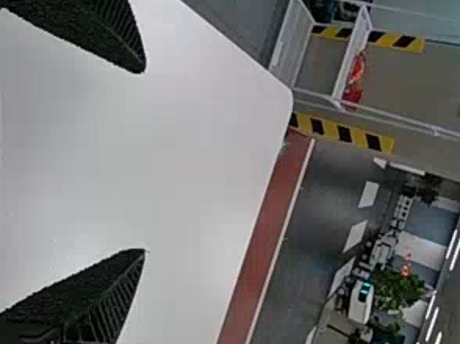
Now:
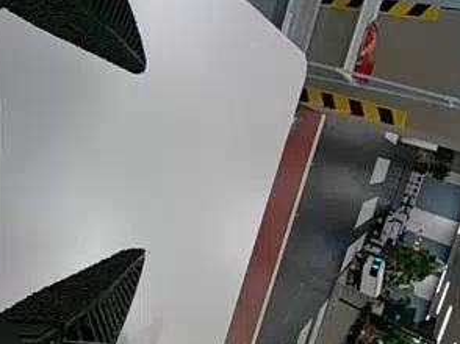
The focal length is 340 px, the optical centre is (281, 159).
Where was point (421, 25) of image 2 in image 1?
[407, 56]
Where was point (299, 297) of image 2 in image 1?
[286, 324]
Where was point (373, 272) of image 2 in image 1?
[361, 298]
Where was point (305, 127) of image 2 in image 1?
[294, 152]
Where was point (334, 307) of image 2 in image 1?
[321, 333]
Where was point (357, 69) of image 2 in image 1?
[345, 97]
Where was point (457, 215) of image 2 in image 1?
[445, 239]
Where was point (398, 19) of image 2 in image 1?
[385, 50]
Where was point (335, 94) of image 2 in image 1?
[324, 120]
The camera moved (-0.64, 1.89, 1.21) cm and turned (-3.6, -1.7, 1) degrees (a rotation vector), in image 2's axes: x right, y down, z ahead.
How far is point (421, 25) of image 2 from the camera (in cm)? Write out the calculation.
Match in image 1: (407, 56)
Lens distortion: small
Corrected for the turn = (407, 56) rotated by (3.6, 1.7, -1) degrees = (419, 28)
Parallax in y = 28 - 25 = 3 px, too small to triangulate
Depth by eye: about 194.6 cm
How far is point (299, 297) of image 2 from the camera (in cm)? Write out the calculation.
Match in image 1: (286, 324)
Lens distortion: small
Corrected for the turn = (286, 324) rotated by (3.6, 1.7, -1) degrees = (298, 298)
Parallax in x = 298 - 299 = -1 px, too small to triangulate
Depth by eye: about 437.3 cm
